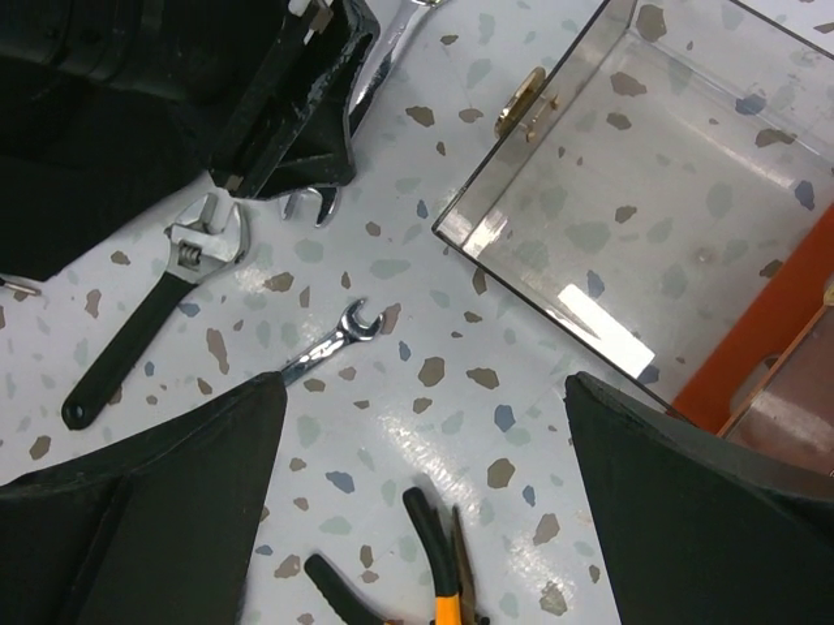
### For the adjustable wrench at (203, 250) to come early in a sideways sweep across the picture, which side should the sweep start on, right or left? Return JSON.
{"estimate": "left"}

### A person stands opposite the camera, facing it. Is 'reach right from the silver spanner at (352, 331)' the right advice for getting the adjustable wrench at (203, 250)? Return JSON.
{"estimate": "yes"}

